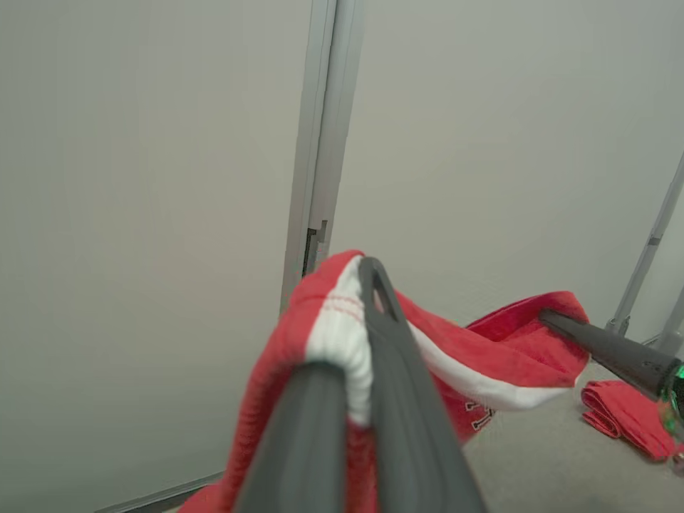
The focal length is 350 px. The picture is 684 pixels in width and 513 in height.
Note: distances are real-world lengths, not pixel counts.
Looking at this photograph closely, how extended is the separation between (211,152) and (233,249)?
109 millimetres

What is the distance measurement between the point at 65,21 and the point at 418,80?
1.137 feet

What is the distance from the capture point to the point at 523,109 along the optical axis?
1.634 feet

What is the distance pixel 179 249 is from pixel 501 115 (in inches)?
18.23

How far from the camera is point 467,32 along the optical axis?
419 mm

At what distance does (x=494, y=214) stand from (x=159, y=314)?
19.57 inches

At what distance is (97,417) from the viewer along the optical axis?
1.364ft

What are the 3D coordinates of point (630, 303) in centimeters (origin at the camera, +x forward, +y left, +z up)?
(86.7, -77.1, -12.6)

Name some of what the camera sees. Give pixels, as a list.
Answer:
- red garment (516, 356)

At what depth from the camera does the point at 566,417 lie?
39.1 cm

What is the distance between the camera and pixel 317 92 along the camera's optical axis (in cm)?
37.9

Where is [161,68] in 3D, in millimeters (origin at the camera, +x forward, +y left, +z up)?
(309, 159, 167)

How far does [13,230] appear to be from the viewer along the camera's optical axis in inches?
12.56

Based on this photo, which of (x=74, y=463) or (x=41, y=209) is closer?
(x=41, y=209)

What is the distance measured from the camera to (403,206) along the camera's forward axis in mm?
471

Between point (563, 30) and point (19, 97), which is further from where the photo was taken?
point (563, 30)

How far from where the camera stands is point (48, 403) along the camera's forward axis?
1.262 feet

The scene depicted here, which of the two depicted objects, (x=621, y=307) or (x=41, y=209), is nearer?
(x=41, y=209)
